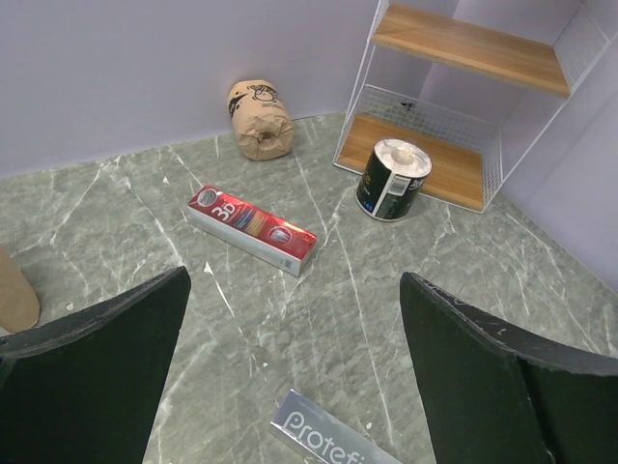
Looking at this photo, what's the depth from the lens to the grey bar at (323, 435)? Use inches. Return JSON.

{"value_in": 15.4}

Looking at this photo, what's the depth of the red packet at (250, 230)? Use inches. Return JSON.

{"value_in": 21.7}

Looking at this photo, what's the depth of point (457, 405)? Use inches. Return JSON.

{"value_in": 3.6}

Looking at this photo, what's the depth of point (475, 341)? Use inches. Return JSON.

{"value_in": 3.3}

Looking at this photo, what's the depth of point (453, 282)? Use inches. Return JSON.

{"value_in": 23.6}

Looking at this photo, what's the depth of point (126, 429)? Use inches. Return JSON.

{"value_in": 4.0}

